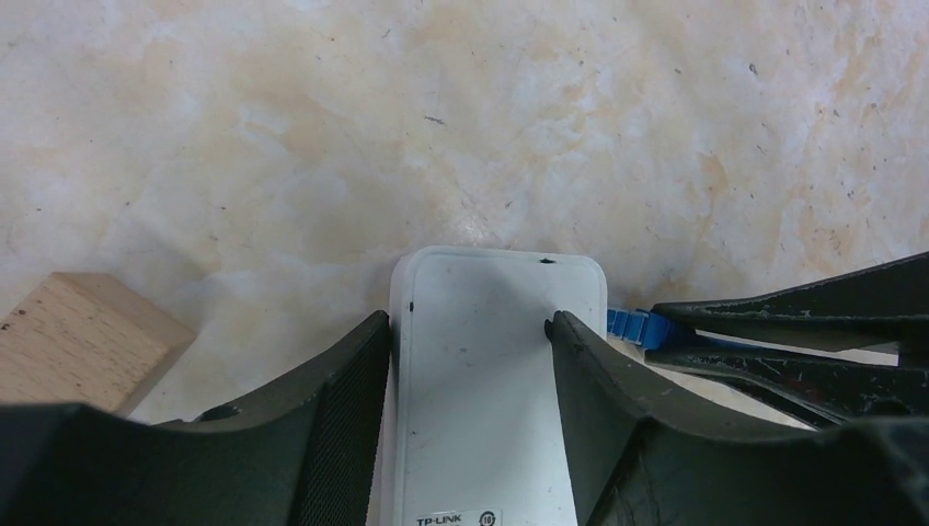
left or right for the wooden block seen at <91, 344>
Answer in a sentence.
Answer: Horizontally, the wooden block seen at <91, 344> is offset from the gripper to the left.
